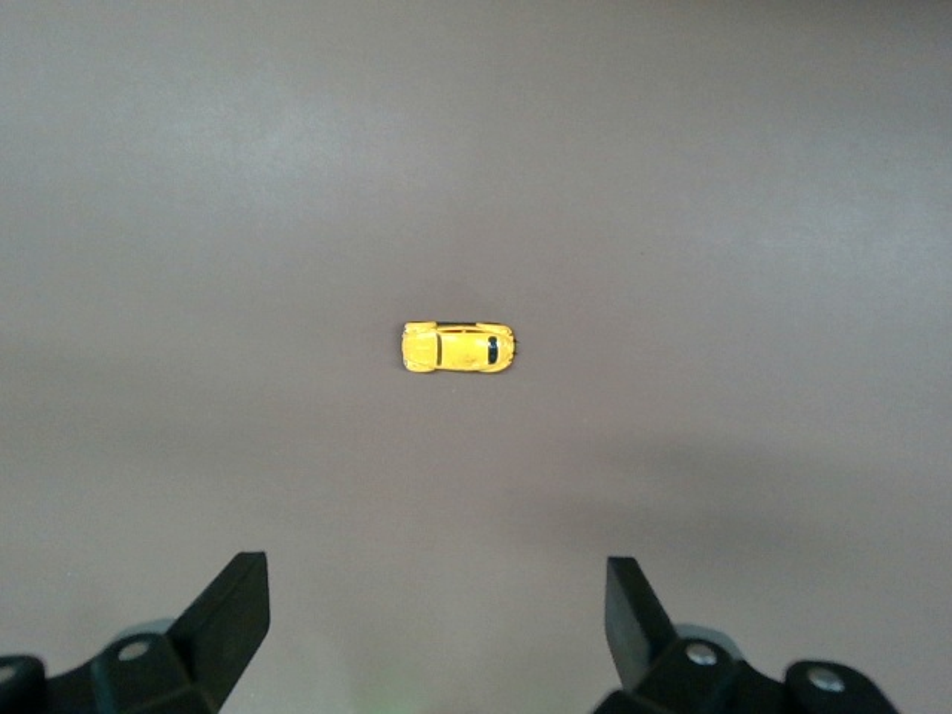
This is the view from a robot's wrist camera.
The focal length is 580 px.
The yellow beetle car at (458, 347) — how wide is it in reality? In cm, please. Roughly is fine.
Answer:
approx. 4 centimeters
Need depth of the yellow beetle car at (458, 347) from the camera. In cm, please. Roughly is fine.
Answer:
approx. 53 centimeters
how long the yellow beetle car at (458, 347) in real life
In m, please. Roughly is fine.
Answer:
approx. 0.11 meters
